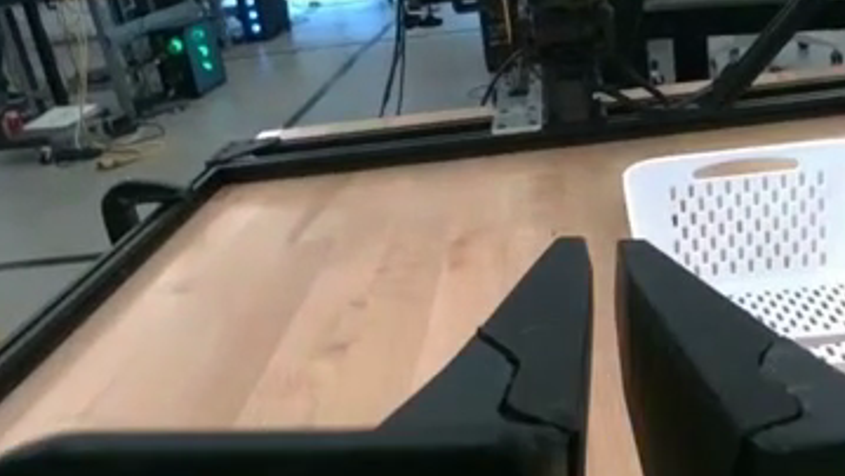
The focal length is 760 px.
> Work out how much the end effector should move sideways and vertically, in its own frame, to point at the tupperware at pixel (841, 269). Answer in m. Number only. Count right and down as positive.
(0.167, 0.164)
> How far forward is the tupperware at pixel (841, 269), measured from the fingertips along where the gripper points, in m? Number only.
0.298
